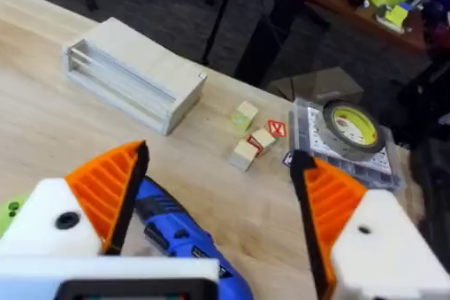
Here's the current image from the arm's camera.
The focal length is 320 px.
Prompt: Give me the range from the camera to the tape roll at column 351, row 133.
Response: Approximately 55.4 cm

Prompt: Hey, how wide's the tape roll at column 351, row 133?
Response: Approximately 10.5 cm

